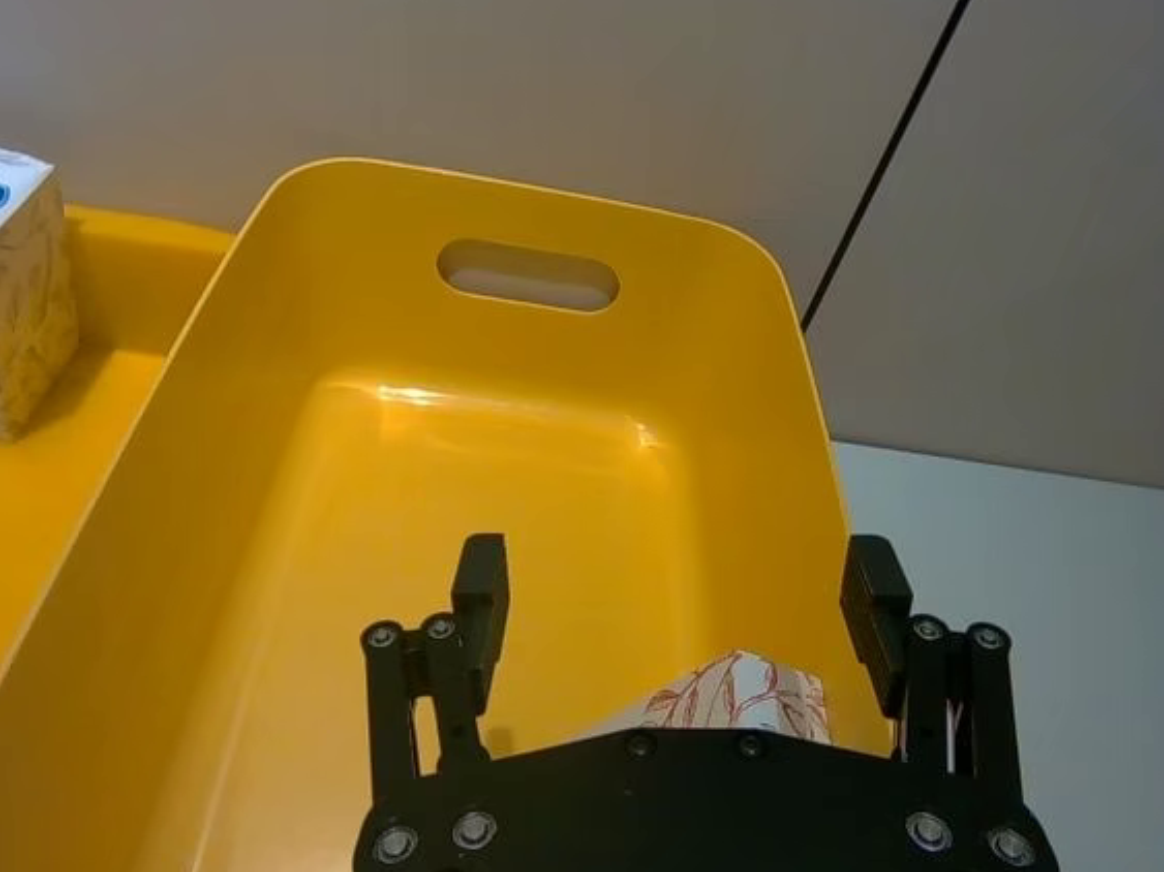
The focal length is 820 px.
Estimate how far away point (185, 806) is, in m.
0.25
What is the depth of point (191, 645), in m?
0.26
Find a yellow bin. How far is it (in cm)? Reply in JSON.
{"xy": [424, 358], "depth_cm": 38.8}
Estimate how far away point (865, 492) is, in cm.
41.7
